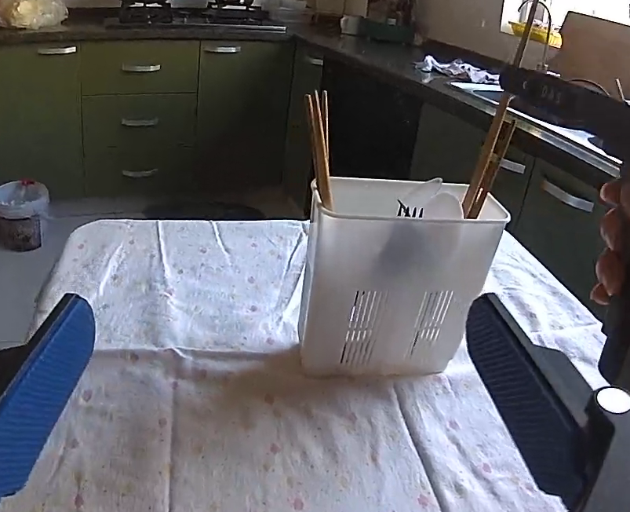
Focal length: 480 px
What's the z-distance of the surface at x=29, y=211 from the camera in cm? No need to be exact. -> 156 cm
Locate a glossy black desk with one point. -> glossy black desk not found
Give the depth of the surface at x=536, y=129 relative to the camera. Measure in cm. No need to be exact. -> 90 cm
